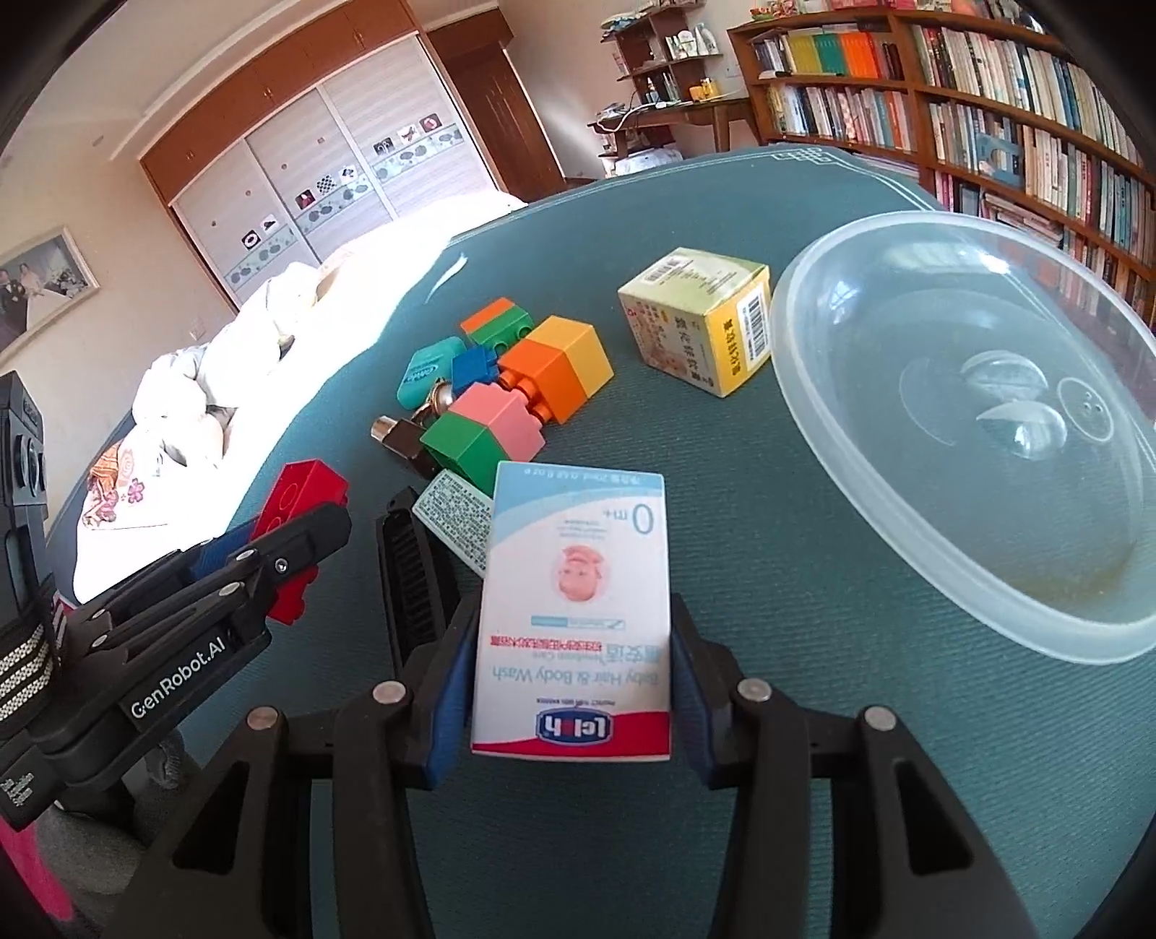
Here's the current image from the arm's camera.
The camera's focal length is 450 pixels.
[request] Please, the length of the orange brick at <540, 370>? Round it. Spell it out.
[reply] four centimetres
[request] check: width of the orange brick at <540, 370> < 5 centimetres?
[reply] yes
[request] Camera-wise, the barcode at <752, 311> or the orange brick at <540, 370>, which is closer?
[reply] the barcode
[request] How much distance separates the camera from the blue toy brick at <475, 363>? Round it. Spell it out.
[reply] twenty centimetres
